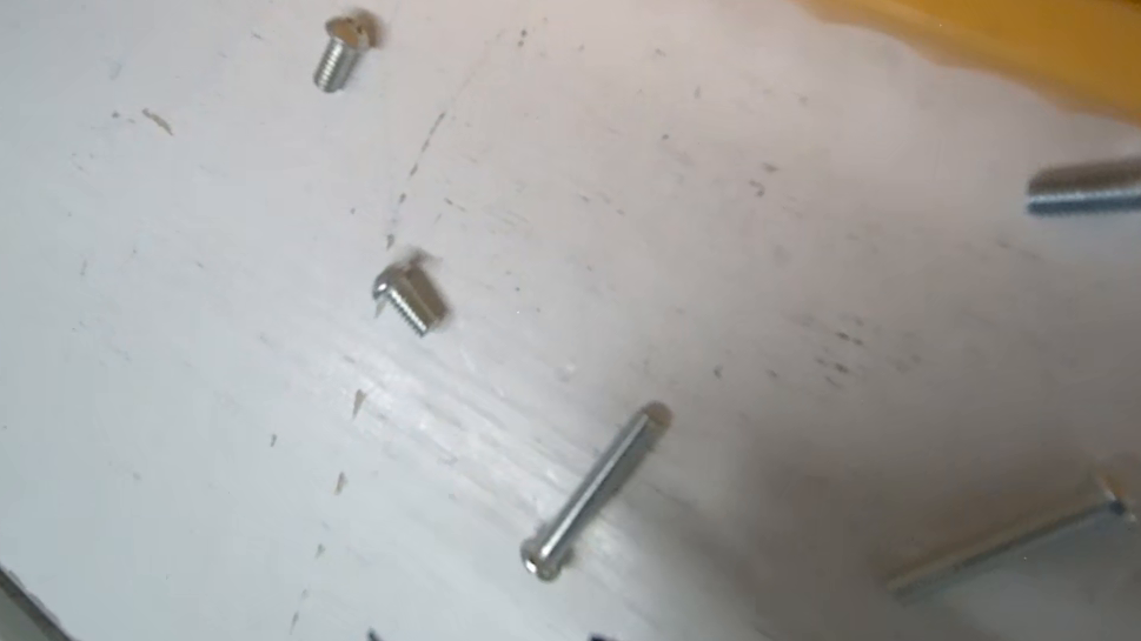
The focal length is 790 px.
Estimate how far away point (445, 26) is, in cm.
14.9
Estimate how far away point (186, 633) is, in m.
0.18
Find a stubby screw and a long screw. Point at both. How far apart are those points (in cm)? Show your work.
Stubby screw: at (405, 286), depth ≈ 15.2 cm
Long screw: at (546, 551), depth ≈ 14.1 cm
Gap across the image ≈ 5.1 cm
Depth gap = 15.2 - 14.1 = 1.1 cm
Total distance = sqrt(gap across the image^2 + depth gap^2) = sqrt(5.1^2 + 1.1^2) = 5.2 cm
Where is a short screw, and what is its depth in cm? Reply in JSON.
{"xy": [1096, 188], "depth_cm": 10.7}
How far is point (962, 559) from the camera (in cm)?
11.4
